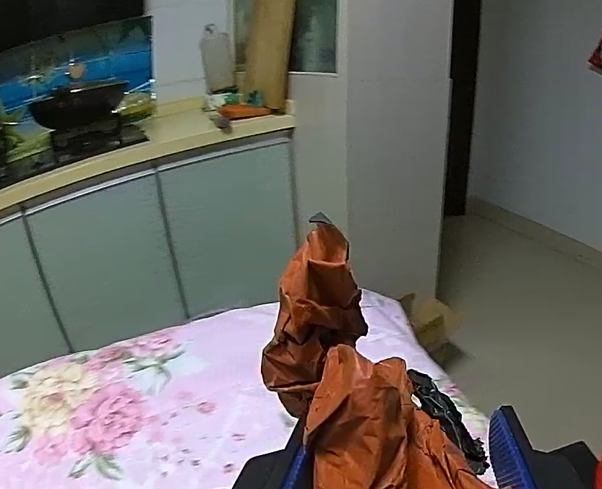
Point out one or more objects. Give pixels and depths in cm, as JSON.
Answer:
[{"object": "crumpled rust-orange plastic bag", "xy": [398, 482], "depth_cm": 7.9}, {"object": "pink floral tablecloth", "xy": [44, 446], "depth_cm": 33.8}]

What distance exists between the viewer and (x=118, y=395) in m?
0.391

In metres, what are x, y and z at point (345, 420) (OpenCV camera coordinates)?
(0.009, 0.037, 0.089)

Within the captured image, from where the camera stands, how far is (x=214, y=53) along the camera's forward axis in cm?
148.0

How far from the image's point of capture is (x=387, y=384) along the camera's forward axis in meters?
0.092

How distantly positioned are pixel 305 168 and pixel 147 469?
3.216ft

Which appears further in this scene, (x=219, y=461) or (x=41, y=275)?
(x=41, y=275)

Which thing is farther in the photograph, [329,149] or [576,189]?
[576,189]

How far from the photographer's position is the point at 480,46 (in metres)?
2.136

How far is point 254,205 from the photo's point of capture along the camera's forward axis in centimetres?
125.3

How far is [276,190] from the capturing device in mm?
1269

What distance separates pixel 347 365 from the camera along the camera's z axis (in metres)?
0.095

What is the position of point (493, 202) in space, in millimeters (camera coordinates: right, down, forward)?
(1084, -262, 2371)

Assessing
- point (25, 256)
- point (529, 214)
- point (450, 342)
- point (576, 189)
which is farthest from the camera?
point (529, 214)

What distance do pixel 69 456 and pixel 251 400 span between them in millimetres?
183

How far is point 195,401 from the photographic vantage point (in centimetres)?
38.3

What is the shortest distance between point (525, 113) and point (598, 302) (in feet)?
3.429

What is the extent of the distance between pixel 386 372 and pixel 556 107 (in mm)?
2227
